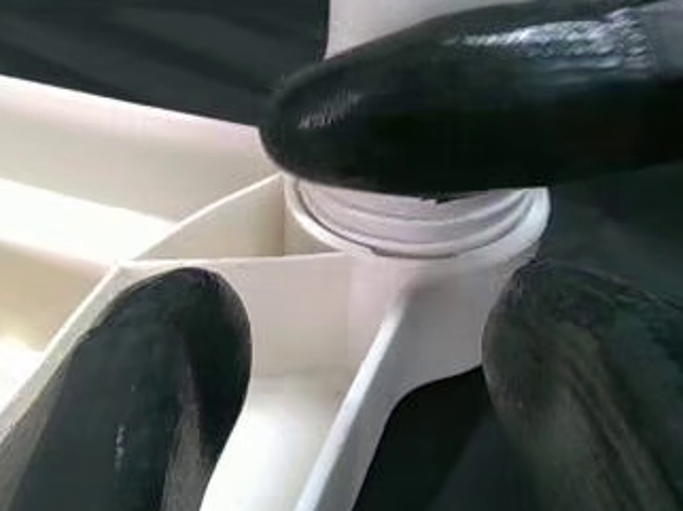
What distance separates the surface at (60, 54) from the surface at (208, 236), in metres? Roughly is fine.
0.12 m.
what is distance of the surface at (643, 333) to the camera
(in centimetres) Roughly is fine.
7 cm.
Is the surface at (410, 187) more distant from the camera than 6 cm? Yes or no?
Yes.
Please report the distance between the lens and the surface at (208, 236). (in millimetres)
150 mm.
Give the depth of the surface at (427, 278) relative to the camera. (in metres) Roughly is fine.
0.14 m.
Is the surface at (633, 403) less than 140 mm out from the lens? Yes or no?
Yes.
